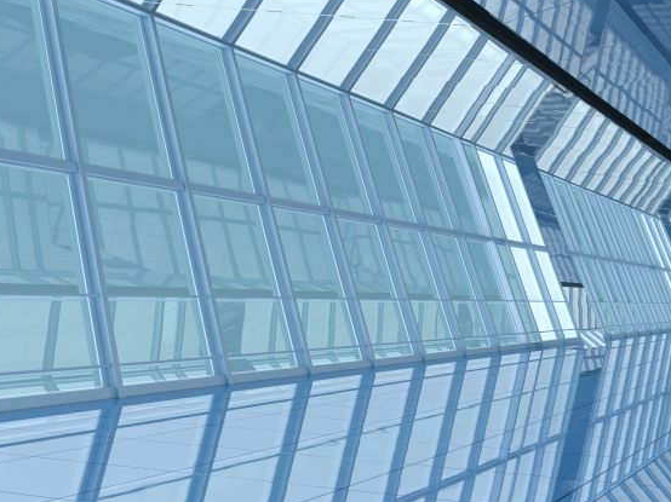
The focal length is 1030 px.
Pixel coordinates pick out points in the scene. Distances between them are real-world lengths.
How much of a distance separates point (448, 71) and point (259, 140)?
90.8 ft

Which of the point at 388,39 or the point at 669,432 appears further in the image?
the point at 388,39

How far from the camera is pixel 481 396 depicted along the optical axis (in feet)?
36.5

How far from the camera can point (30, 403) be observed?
9.28 m

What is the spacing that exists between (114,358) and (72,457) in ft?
12.9

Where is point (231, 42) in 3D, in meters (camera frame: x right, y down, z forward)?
(-1.46, -2.91, 14.38)

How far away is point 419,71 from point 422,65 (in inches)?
23.3

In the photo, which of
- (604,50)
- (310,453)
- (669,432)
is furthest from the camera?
(604,50)

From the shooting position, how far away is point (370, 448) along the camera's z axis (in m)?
7.15

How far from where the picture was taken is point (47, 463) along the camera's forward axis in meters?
6.24

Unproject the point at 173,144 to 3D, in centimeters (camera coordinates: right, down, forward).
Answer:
(-198, -128, 1263)

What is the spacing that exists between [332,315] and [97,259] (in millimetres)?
26600

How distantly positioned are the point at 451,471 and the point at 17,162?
221 inches

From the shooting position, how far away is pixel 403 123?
135 feet

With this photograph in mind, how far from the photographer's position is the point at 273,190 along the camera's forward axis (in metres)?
39.6

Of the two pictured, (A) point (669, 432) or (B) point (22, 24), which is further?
(B) point (22, 24)

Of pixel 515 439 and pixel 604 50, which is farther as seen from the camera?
pixel 604 50

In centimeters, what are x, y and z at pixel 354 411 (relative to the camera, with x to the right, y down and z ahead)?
(14, 130, 939)

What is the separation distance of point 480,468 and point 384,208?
105 feet

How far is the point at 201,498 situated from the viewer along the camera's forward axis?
17.3ft

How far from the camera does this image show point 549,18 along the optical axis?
10.2 m

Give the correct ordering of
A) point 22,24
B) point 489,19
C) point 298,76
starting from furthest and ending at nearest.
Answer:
point 22,24, point 298,76, point 489,19

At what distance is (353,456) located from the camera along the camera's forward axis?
6758 millimetres
